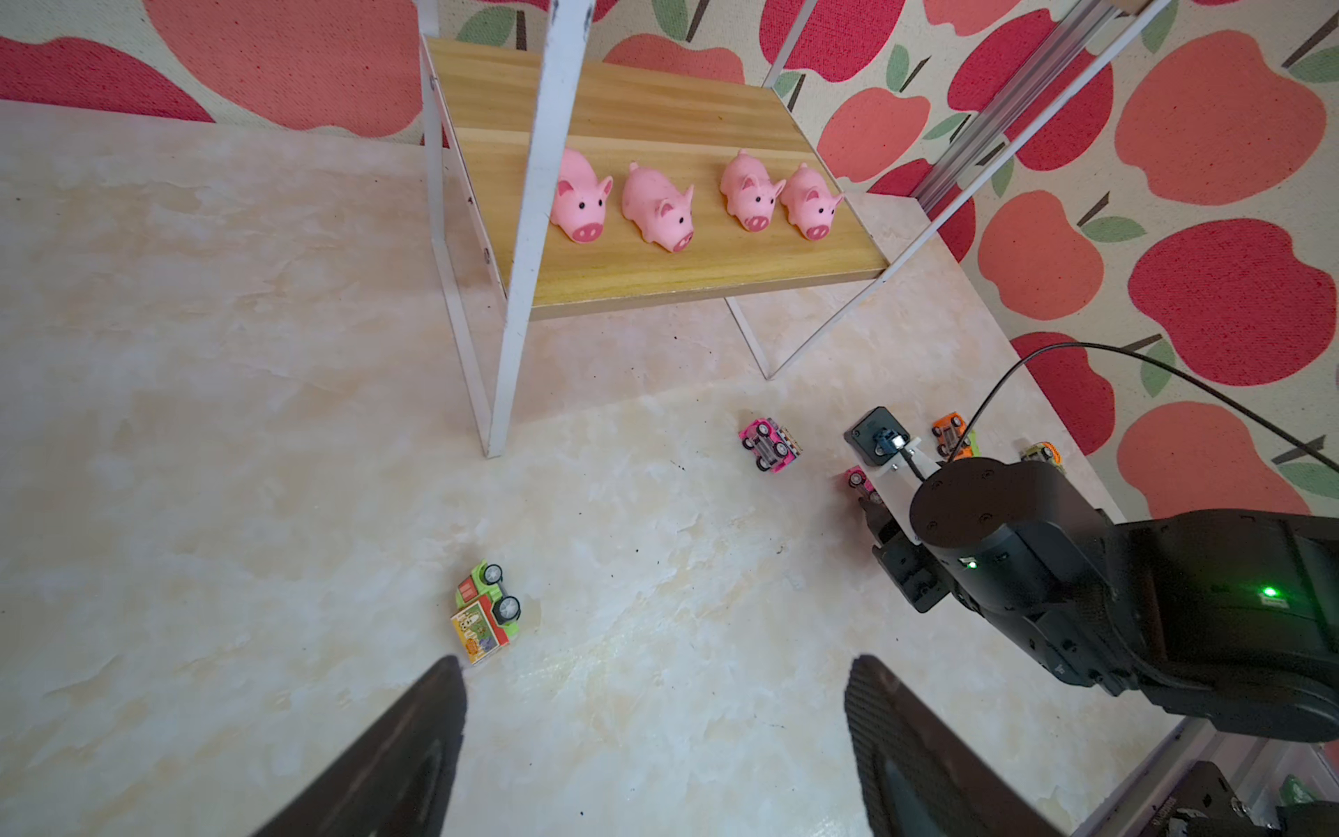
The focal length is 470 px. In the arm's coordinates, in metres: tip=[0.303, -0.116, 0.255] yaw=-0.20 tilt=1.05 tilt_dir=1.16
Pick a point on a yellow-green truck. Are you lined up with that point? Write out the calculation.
Yellow-green truck: pixel (486, 613)
Where the gripper would land if lowered straight down: (528, 701)
Offset right in the picture ≈ -0.033 m
Offset up in the picture ≈ 0.042 m
Picture right, in the arm's axes = (cos(yaw), sin(yaw)) = (cos(-0.20), sin(-0.20)) = (0.980, -0.199)
Picture up, in the arm's axes = (-sin(yaw), cos(yaw)) = (0.199, 0.980)
Move = offset right × picture right + offset up × picture up = -0.033 × (0.980, -0.199) + 0.042 × (0.199, 0.980) = (-0.024, 0.048) m
Target = tip + move = (0.303, -0.116) + (-0.024, 0.048) = (0.279, -0.068) m
Length of the move = √((-0.024)² + 0.048²) = 0.054 m
Lined up (within 0.02 m)? 0.054 ≥ 0.02, so no
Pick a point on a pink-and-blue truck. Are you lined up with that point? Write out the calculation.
Pink-and-blue truck: pixel (770, 445)
Where the gripper would land if lowered straight down: (528, 701)
Offset right in the picture ≈ 0.185 m
Offset up in the picture ≈ 0.188 m
Picture right, in the arm's axes = (cos(yaw), sin(yaw)) = (cos(-0.20), sin(-0.20)) = (0.980, -0.199)
Picture up, in the arm's axes = (-sin(yaw), cos(yaw)) = (0.199, 0.980)
Move = offset right × picture right + offset up × picture up = 0.185 × (0.980, -0.199) + 0.188 × (0.199, 0.980) = (0.219, 0.147) m
Target = tip + move = (0.303, -0.116) + (0.219, 0.147) = (0.522, 0.031) m
Length of the move = √(0.219² + 0.147²) = 0.264 m
Lined up (within 0.02 m)? 0.264 ≥ 0.02, so no
